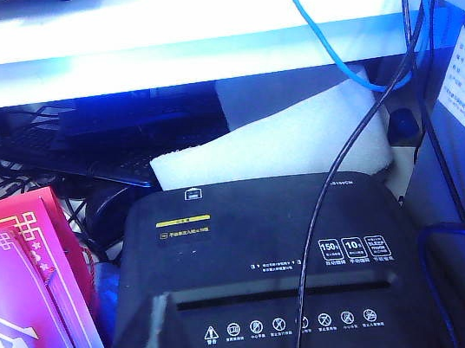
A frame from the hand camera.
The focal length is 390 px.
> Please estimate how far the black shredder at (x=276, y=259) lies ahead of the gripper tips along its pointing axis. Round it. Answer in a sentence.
In the pointing direction, the distance still to close between the jaws and the black shredder at (x=276, y=259) is 9 inches.
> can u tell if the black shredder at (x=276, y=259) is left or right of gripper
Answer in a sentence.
To grasp the black shredder at (x=276, y=259), the jaws have to slide right.
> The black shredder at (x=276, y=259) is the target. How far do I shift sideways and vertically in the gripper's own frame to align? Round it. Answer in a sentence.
It's 4 inches right and 10 inches down in the gripper's frame.
